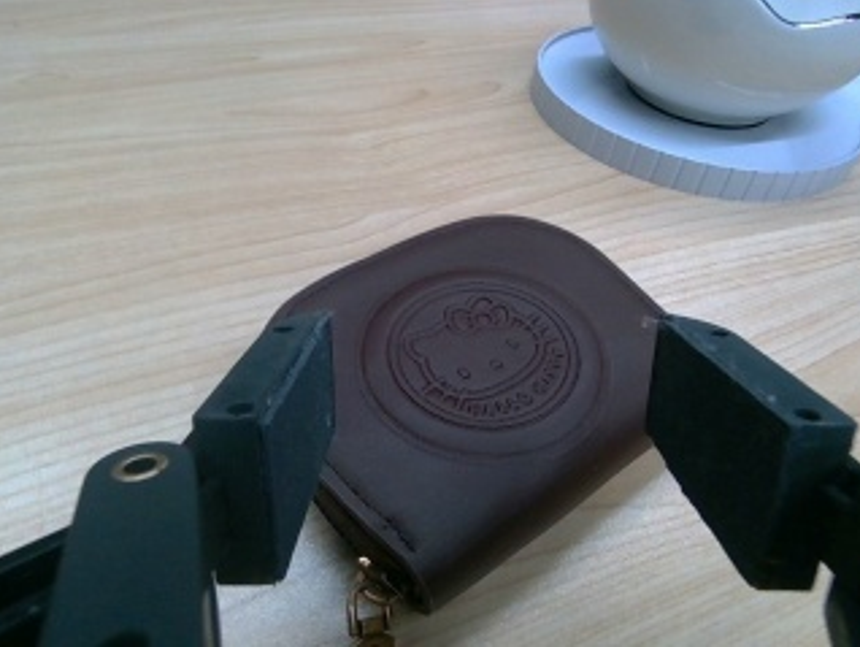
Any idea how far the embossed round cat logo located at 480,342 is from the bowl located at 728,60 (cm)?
Approximately 17.3 cm.

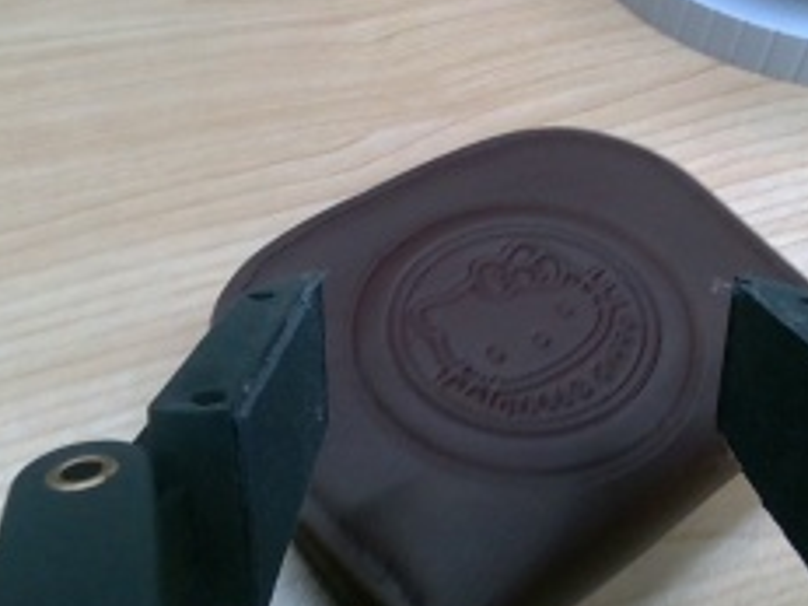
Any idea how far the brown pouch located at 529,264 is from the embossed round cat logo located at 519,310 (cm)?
Approximately 1.1 cm.

